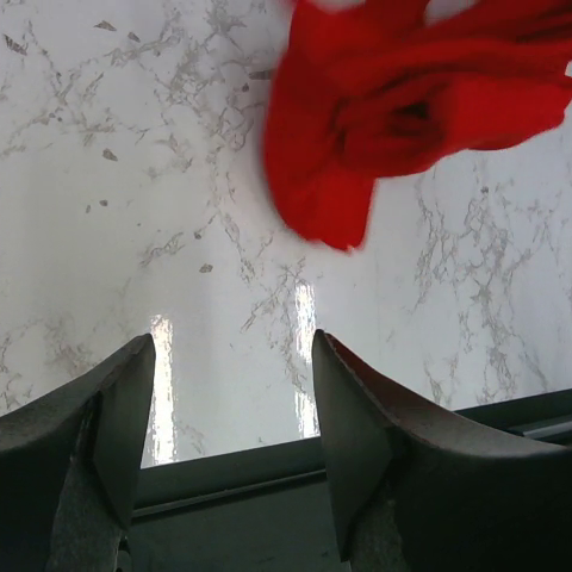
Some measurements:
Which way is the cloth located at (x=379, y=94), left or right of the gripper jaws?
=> right
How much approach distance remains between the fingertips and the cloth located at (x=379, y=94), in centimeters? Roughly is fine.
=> approximately 24 cm
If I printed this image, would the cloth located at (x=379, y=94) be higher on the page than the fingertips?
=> yes
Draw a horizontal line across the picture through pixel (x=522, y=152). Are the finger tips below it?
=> yes
